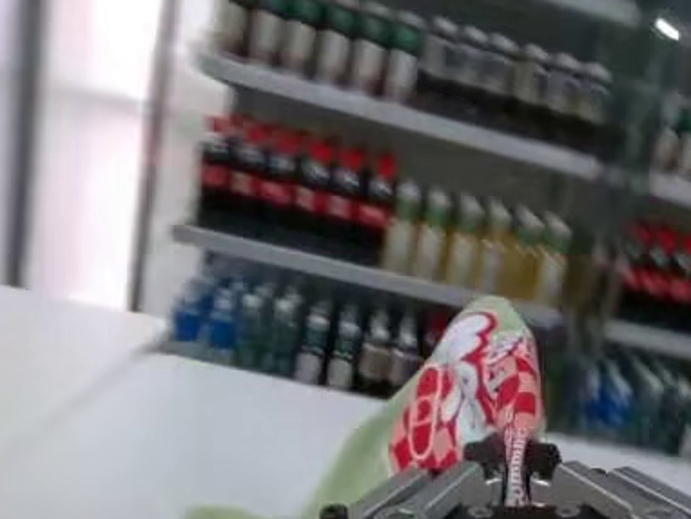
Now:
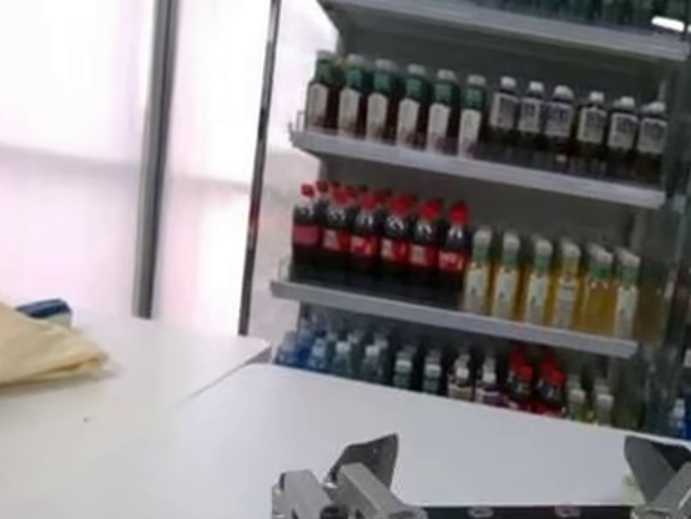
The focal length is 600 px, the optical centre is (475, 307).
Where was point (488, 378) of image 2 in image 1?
[407, 339]
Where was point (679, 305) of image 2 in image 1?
[604, 278]
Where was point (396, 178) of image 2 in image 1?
[317, 119]
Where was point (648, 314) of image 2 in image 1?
[572, 284]
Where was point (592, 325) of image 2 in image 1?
[516, 292]
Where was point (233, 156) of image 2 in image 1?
[123, 69]
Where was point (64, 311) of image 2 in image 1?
out of view
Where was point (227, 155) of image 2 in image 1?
[116, 67]
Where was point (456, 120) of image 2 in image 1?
[385, 61]
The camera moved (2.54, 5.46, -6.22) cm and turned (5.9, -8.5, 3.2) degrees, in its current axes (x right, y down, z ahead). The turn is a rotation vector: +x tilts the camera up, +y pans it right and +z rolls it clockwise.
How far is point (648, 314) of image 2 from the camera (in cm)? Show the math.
In image 1: (572, 284)
Lens distortion: small
Corrected for the turn = (572, 284) rotated by (-5.9, 8.5, -3.2) degrees = (667, 338)
Disparity in y = 338 - 314 = 24 px
Pixels from centre = 338 - 307 = 31 px
Depth = (focal length × move down - pixels from centre × move ahead) / disparity = (600 × 5.46 - 31 × (-6.22)) / 24 = (3276 - (-192.82)) / 24 = 3468.82 / 24 = 144.5 cm
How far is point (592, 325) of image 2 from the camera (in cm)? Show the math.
In image 1: (516, 292)
Lens distortion: small
Corrected for the turn = (516, 292) rotated by (-5.9, 8.5, -3.2) degrees = (608, 349)
Disparity in y = 349 - 325 = 24 px
Pixels from centre = 349 - 307 = 42 px
Depth = (focal length × move down - pixels from centre × move ahead) / disparity = (600 × 5.46 - 42 × (-6.22)) / 24 = (3276 - (-261.24)) / 24 = 3537.24 / 24 = 147.4 cm
